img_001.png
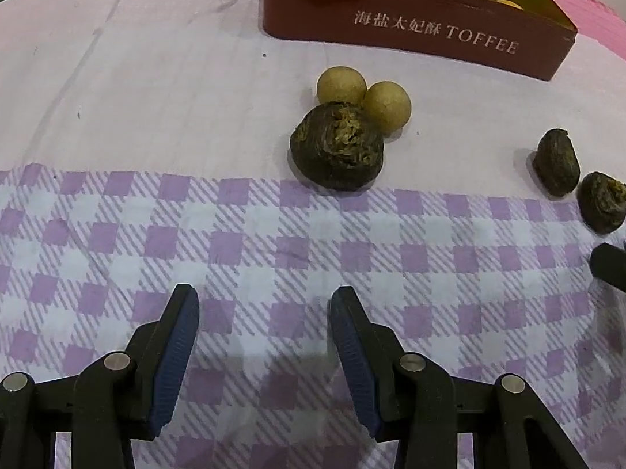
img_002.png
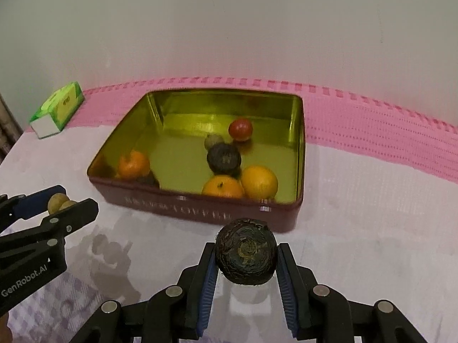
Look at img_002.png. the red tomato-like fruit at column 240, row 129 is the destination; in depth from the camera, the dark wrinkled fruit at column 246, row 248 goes farther
